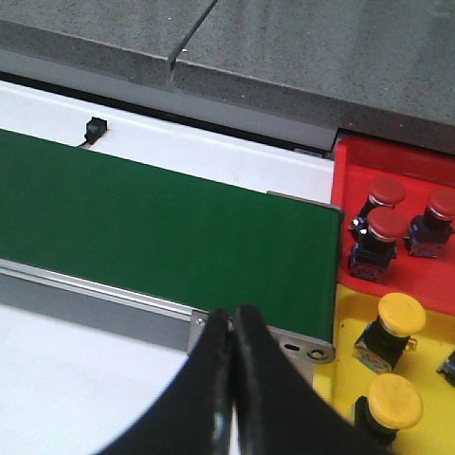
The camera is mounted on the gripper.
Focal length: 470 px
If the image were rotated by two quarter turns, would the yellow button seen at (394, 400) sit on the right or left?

left

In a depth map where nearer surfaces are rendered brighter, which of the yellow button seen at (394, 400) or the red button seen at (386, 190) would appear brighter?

the yellow button

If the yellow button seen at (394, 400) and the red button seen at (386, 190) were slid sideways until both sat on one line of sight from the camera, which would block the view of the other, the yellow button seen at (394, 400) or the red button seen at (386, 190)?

the yellow button

